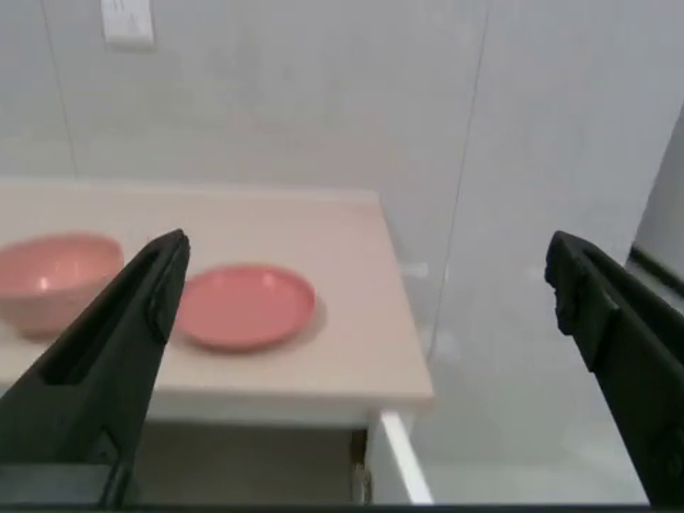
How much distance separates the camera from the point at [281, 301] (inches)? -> about 21.8 inches
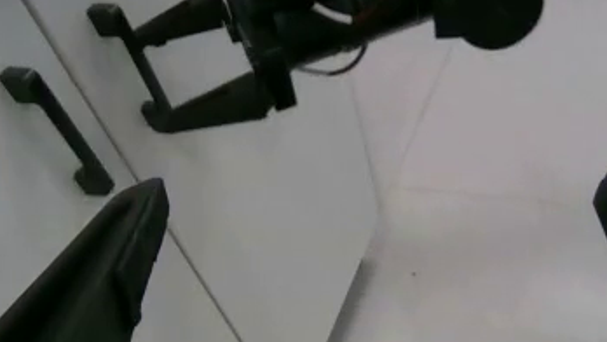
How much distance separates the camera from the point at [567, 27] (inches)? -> about 53.8 inches
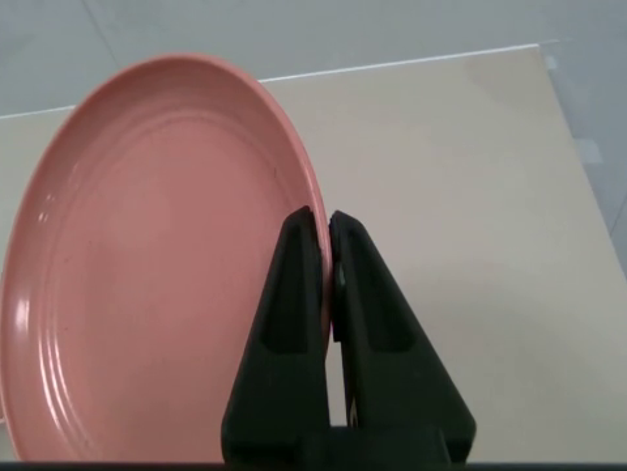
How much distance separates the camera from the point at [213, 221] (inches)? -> about 6.0 inches
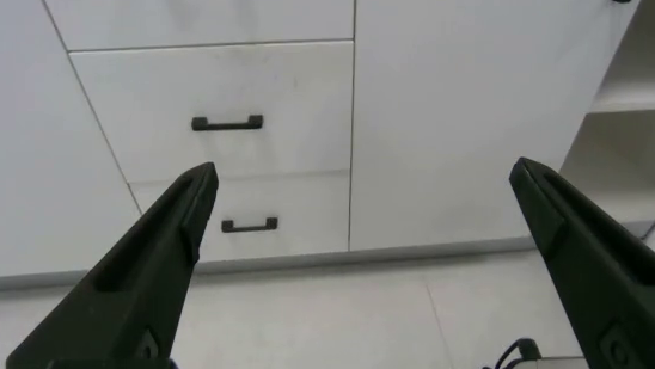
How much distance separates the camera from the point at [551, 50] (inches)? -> about 22.3 inches
